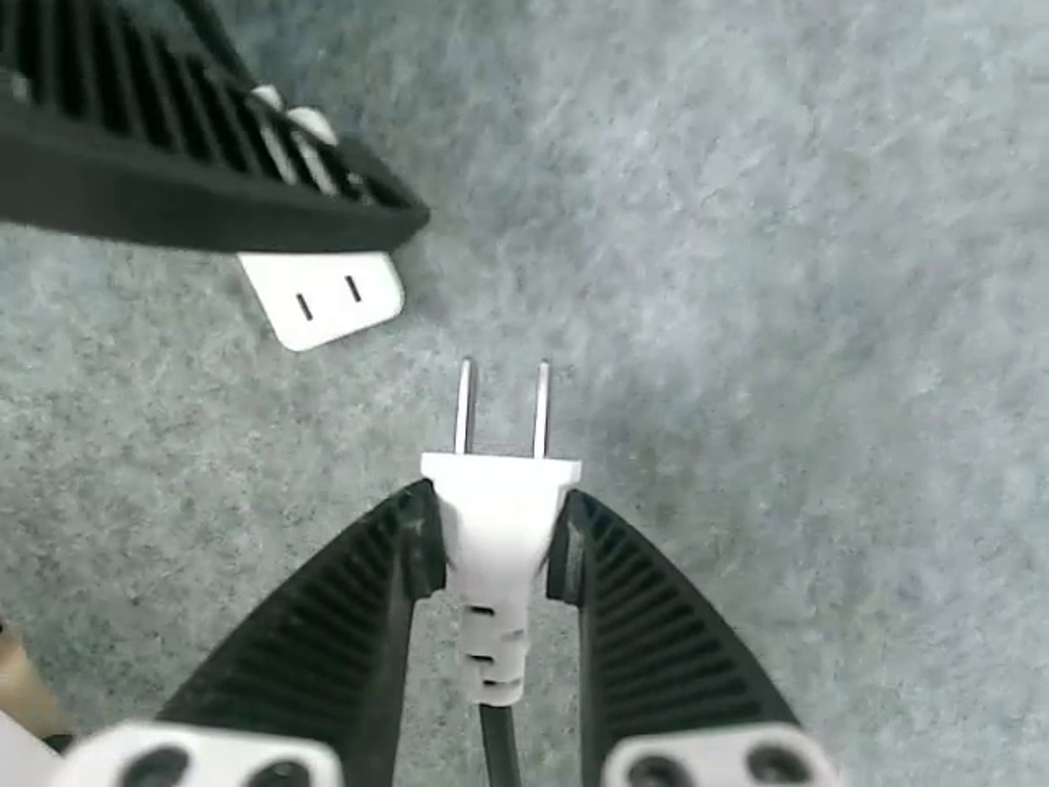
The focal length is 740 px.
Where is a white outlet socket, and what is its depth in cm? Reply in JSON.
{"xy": [323, 299], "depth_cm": 17.1}
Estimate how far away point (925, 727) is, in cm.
28.3
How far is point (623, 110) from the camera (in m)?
0.19
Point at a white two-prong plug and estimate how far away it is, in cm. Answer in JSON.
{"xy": [497, 486], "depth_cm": 11.5}
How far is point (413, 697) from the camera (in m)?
0.23
